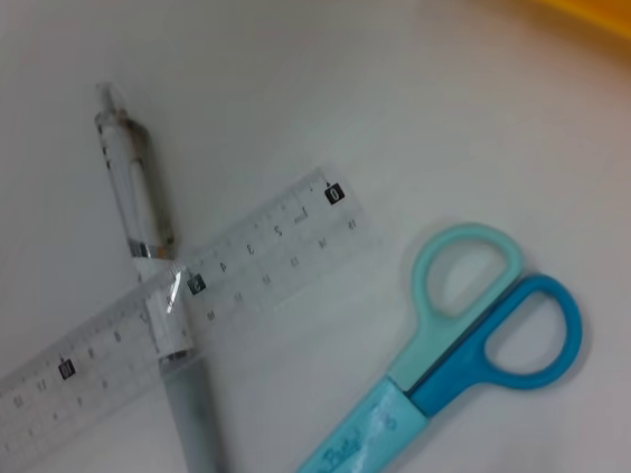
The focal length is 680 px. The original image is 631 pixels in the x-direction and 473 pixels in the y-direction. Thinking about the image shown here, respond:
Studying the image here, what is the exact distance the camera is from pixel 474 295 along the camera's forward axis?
7.87 inches

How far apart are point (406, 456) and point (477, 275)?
56 millimetres

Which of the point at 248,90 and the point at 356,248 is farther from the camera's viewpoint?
the point at 248,90

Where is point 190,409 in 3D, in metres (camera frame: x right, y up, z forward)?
(-0.037, -0.051, 0.203)

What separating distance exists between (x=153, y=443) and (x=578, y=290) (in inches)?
5.29

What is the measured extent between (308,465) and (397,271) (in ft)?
0.204

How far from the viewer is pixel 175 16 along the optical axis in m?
0.235

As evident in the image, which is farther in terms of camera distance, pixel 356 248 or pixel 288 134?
pixel 288 134

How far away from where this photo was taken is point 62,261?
225mm

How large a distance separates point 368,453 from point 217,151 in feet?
0.346

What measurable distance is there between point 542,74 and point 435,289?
0.244 feet

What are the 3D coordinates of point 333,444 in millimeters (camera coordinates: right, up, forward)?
(5, -60, 196)

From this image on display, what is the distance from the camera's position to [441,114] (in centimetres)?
21.2

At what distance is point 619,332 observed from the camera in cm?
19.1

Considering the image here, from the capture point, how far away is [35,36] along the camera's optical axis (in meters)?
0.244

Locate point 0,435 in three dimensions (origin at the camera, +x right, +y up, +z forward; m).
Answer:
(-0.098, -0.062, 0.218)

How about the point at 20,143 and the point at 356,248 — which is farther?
the point at 20,143

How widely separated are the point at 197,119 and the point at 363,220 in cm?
7.2

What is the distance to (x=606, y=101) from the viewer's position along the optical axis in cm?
20.3

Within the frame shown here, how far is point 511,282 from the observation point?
0.642ft

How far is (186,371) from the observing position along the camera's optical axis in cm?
20.5
